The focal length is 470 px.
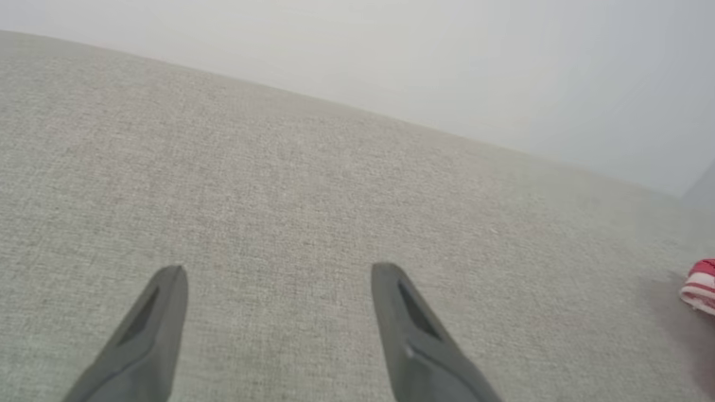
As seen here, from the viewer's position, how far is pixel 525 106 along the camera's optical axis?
66.3 cm

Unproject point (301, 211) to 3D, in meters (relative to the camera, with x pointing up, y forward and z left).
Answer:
(-0.005, 0.260, 0.032)

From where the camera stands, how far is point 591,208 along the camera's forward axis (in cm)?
38.2

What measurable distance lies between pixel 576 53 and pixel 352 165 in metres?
0.443

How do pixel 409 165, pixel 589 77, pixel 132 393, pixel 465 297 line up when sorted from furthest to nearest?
pixel 589 77, pixel 409 165, pixel 465 297, pixel 132 393

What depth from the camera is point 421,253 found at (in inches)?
10.38

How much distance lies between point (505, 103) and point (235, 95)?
1.363ft

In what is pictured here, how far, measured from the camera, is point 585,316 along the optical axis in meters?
0.269

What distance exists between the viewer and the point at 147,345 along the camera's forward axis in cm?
7.5

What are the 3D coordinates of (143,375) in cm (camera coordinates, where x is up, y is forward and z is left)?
(-2.9, 7.2, 3.5)

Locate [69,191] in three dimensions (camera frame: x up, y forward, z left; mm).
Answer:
(5, 217, 146)

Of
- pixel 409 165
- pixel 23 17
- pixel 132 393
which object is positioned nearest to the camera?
pixel 132 393

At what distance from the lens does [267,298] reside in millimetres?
205

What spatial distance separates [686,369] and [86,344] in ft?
0.959

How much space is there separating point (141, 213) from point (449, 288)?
16.2 cm

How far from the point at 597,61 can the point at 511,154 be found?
0.299 metres

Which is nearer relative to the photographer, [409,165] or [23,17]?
[409,165]

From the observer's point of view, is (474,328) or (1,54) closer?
(474,328)

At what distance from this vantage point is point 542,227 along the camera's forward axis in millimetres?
330

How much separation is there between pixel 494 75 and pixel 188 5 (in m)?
0.394

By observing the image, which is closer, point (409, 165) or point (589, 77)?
point (409, 165)

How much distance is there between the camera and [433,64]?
24.01 inches

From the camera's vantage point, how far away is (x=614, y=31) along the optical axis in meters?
0.612
